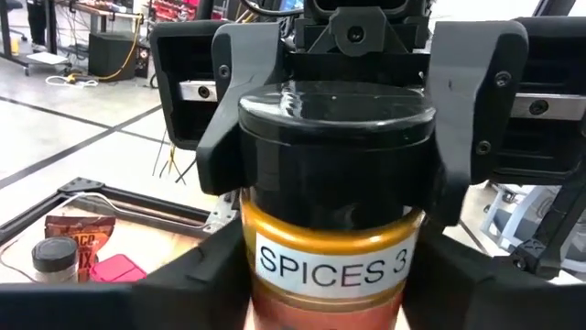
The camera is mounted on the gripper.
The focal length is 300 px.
Sliding the small shaker at (55, 257) away from the spice jar at (331, 266)? Push it right or left, as the camera sees it?
Answer: left
If you moved straight from the lens to each object at the same pace, which trip, to the small shaker at (55, 257) or the spice jar at (331, 266), would be slower?
Answer: the small shaker
After a horizontal flip of the image, would the spice jar at (331, 266) sit on the right side of the small shaker at (55, 257)?
Answer: no
In a depth image where larger numbers mean farther from the camera, which would have the smaller value, the small shaker at (55, 257) or the spice jar at (331, 266)?
Answer: the spice jar
